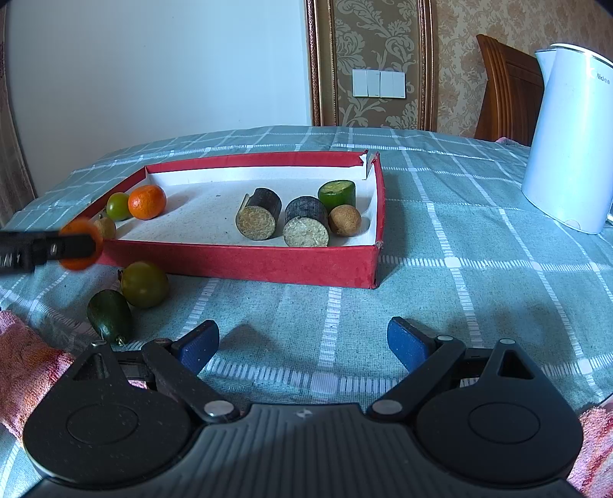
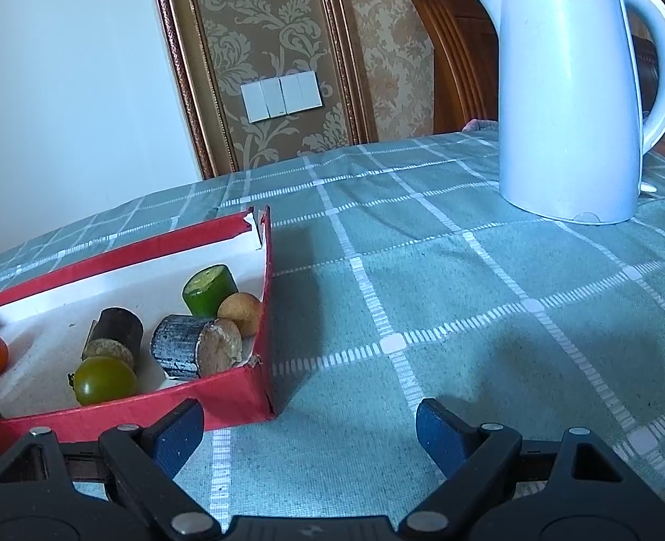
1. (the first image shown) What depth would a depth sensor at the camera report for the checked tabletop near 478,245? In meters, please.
0.220 m
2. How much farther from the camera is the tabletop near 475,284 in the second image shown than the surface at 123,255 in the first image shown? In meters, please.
0.037 m
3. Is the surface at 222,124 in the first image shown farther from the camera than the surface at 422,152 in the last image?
yes
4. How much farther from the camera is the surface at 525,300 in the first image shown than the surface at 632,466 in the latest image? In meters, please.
0.050 m
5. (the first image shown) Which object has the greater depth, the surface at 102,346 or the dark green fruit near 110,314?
the dark green fruit near 110,314
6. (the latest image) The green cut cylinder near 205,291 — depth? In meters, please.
0.222 m
